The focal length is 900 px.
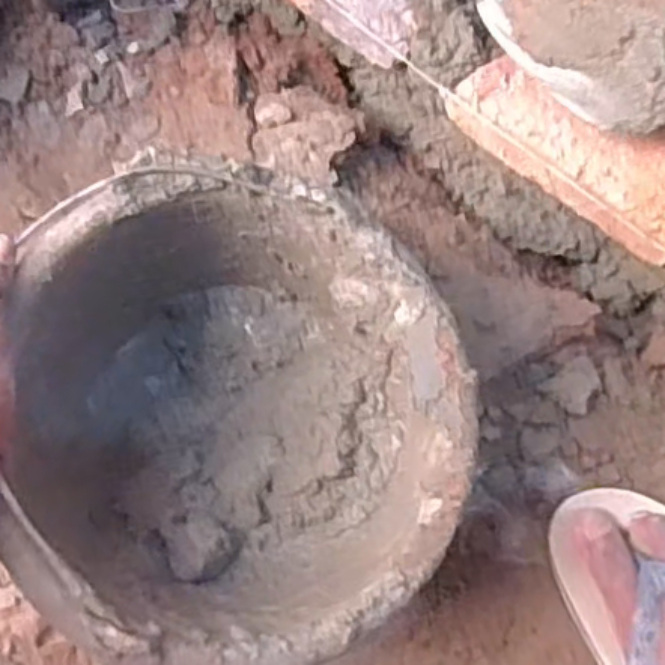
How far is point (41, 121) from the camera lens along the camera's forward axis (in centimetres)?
66.5

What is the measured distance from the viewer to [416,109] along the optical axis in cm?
67.2

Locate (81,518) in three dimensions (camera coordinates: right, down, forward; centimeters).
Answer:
(-14.9, 11.0, 53.7)

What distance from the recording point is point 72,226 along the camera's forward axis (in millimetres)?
453

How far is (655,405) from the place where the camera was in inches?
25.42

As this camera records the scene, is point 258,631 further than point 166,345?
No

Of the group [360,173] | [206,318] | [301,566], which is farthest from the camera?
[360,173]

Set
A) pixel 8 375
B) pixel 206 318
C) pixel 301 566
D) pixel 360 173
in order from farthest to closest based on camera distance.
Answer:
pixel 360 173
pixel 206 318
pixel 301 566
pixel 8 375

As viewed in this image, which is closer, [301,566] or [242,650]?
[242,650]

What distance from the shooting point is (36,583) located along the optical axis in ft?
1.369

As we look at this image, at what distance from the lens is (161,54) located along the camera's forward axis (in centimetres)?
66.7

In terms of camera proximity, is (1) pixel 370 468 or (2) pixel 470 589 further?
(2) pixel 470 589

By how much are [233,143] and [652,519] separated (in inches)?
14.99

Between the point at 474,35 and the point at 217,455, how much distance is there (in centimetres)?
33.7

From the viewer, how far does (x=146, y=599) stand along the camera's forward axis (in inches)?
18.45

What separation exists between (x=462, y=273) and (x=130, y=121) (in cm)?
27.3

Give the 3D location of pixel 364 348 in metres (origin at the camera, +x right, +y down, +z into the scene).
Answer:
(0.019, 0.009, 0.537)

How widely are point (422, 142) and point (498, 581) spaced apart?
320 mm

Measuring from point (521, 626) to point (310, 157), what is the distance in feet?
1.128

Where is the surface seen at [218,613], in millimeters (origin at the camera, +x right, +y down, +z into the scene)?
(-58, 142, 467)

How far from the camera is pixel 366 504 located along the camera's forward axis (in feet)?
1.708

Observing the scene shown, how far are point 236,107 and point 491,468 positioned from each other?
1.033 ft

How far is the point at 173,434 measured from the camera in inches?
22.46
